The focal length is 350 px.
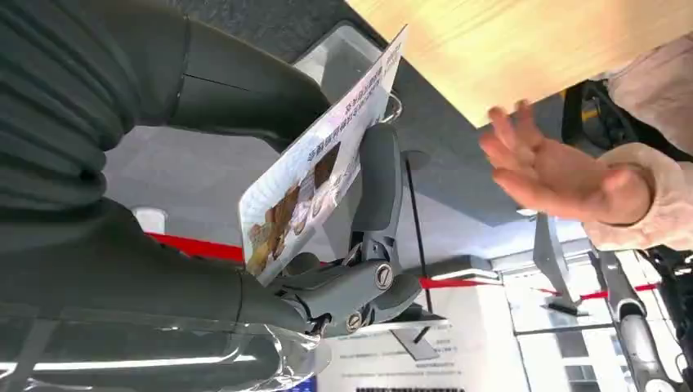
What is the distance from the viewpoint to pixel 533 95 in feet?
1.755

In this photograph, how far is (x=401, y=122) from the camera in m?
1.918

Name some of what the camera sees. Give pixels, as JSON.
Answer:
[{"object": "card", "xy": [323, 156]}]

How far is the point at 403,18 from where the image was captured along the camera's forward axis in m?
0.391

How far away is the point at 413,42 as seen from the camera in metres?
0.424

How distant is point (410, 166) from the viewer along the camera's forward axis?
7.875ft
